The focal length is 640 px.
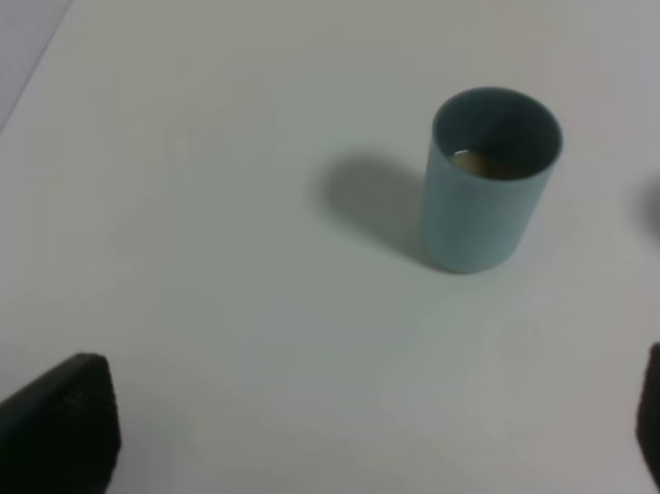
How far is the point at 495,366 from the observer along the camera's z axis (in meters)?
0.351

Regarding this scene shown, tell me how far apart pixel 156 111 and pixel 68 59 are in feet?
0.339

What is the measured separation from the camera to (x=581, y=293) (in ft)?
1.246

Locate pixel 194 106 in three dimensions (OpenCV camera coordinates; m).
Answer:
(-0.103, -0.106, 0.487)

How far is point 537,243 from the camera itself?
1.322 feet

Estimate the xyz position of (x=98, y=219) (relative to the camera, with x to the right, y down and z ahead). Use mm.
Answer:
(-150, -18, 418)

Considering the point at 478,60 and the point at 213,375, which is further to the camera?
the point at 478,60

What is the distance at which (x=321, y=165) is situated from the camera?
1.468ft

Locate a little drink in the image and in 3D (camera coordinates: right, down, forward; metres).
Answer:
(487, 162), at (0.093, -0.050, 0.380)

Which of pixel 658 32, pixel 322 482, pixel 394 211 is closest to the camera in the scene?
pixel 322 482

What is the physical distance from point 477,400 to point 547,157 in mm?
133

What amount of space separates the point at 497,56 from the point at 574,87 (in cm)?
6.6

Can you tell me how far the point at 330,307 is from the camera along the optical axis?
0.375 m

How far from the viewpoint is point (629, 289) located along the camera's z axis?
0.381m

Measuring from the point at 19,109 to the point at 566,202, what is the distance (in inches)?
15.82

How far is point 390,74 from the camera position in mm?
507

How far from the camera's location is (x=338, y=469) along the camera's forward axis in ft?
1.035

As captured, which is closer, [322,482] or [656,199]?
[322,482]
